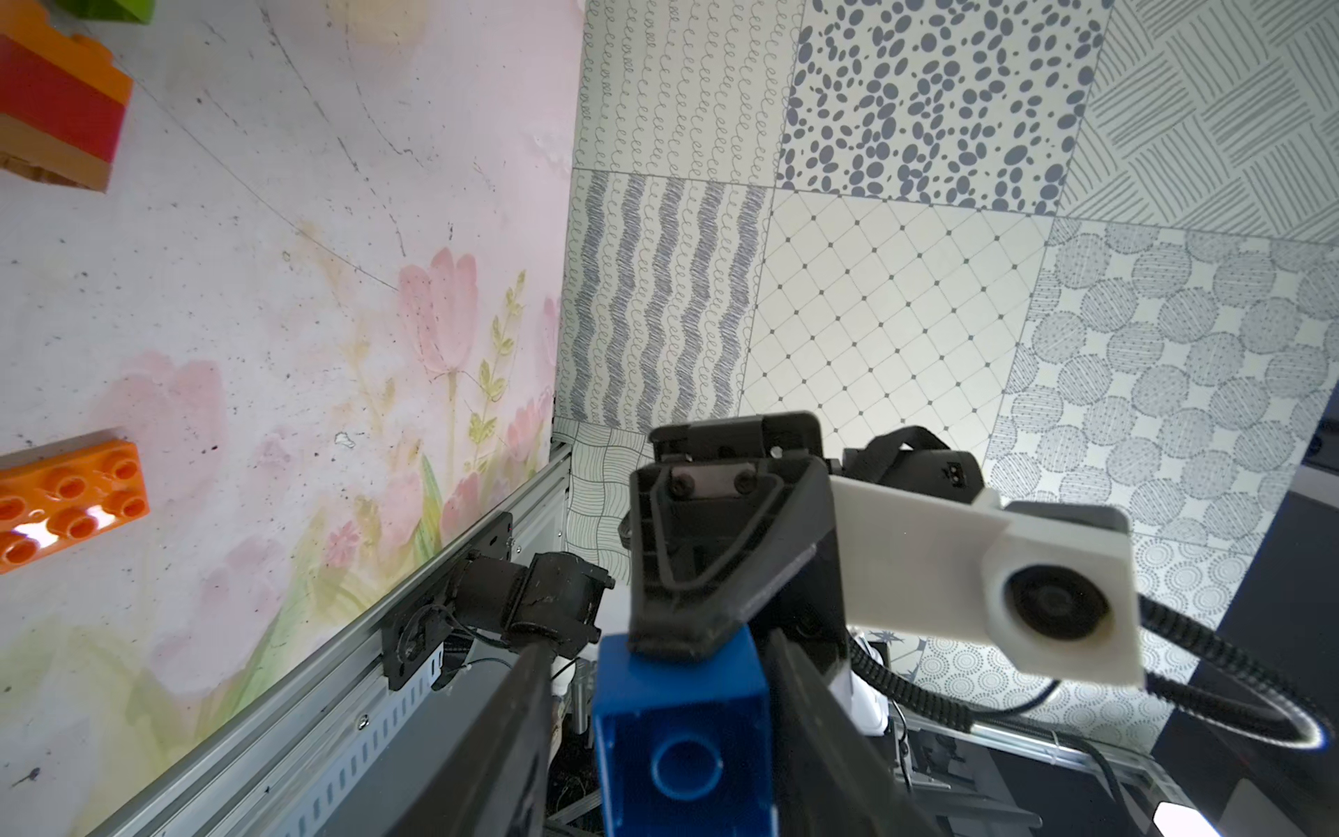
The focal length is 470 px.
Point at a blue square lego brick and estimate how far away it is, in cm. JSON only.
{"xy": [681, 716], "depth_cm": 8.1}
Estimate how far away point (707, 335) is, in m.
0.688
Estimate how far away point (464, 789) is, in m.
0.062
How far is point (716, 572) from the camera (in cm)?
11.1
